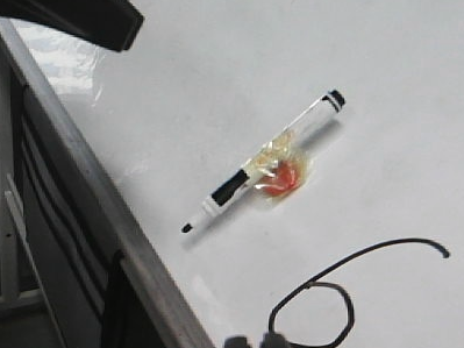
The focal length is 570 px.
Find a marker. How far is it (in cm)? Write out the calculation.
Pixel: (325, 107)
Endpoints: (184, 232), (341, 94)
Apparent span = √((341 - 184)² + (232 - 94)²) = 209 px
Real span ≈ 14.6 cm
Depth = focal length × real span / apparent span = 570 × 14.6 / 209 = 39.8 cm
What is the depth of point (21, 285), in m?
1.387
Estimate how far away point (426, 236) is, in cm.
32.8
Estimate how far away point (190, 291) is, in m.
0.376
